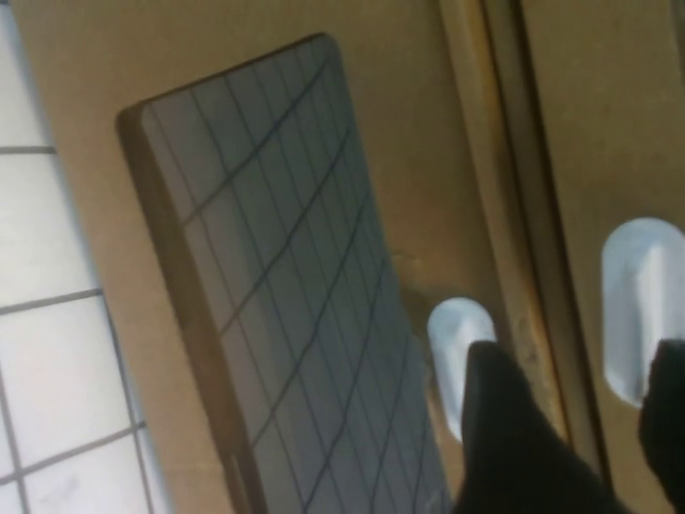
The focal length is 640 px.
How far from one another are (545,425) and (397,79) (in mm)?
92

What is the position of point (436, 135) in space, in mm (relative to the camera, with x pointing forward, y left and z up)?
(148, -23, 30)

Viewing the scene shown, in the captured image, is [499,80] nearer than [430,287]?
Yes

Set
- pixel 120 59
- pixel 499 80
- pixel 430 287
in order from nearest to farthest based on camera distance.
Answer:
1. pixel 499 80
2. pixel 430 287
3. pixel 120 59

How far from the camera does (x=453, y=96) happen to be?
14.3cm

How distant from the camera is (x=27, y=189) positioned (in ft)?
0.697

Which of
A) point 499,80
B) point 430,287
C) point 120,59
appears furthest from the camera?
point 120,59

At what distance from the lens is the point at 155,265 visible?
7.96 inches

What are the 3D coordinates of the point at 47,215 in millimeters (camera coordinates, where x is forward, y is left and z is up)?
(216, 95, 16)

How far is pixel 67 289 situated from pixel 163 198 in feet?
0.172

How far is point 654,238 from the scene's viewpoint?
0.127 meters

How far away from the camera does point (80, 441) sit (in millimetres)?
213

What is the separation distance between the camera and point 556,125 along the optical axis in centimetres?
13.5

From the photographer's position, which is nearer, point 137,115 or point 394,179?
point 394,179

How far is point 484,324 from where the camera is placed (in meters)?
0.154

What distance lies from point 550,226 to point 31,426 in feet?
0.535

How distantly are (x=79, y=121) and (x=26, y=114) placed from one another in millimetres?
28

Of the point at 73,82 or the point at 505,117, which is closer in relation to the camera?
the point at 505,117

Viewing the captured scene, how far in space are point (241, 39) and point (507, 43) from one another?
70 mm

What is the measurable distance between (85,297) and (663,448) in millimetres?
180

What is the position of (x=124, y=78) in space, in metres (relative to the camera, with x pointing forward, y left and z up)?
(0.189, 0.061, 0.054)

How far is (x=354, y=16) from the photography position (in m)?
0.151

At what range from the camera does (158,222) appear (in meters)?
0.197
